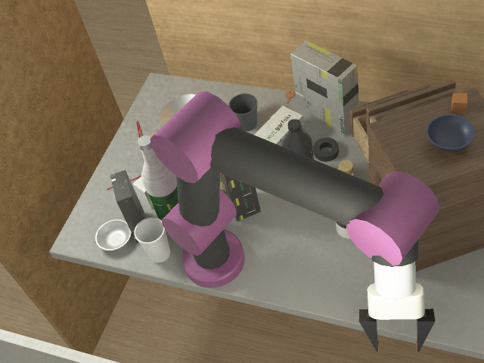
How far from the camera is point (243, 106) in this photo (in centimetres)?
186.5

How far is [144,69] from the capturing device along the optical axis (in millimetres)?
3238

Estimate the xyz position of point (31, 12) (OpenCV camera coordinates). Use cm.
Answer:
(-53.3, -42.8, 177.2)

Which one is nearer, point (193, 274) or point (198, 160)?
point (198, 160)

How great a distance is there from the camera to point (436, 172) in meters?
1.31

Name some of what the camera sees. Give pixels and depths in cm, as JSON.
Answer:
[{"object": "box", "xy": [127, 200], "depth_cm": 156.5}, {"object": "cube", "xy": [459, 102], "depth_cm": 137.1}]

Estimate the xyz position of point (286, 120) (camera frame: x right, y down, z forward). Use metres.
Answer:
(0.114, -0.154, 1.768)

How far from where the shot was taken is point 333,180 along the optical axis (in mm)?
1158

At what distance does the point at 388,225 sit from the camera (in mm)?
1119

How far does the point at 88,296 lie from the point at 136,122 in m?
0.68

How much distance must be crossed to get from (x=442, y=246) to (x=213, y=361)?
3.521 ft

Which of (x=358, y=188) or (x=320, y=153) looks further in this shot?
(x=320, y=153)

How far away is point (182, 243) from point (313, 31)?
73.0cm

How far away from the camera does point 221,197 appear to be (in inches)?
57.38

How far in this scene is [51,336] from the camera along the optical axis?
245.6 cm

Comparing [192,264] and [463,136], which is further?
[192,264]

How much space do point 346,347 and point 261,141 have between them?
1.28 m

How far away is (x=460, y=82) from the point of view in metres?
1.85
